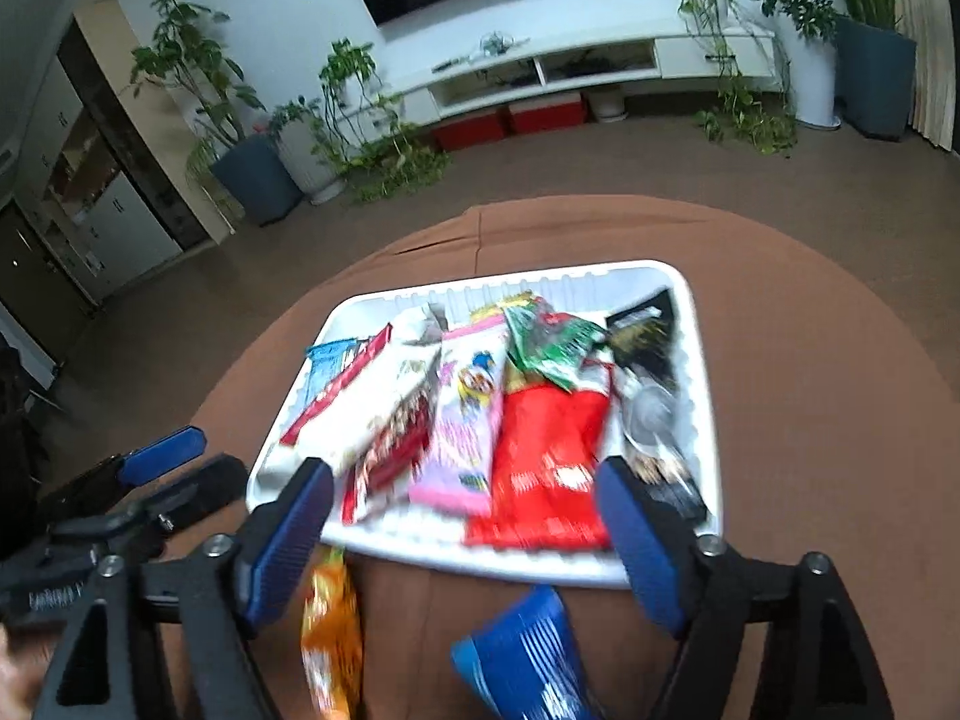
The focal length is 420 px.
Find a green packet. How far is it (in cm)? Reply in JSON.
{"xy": [553, 343], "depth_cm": 24.0}
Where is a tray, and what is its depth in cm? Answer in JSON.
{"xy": [440, 550], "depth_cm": 18.2}
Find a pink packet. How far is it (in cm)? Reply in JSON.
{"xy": [455, 468], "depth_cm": 19.4}
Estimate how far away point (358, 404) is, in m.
0.249
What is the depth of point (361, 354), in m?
0.271
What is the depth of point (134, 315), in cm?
267.4
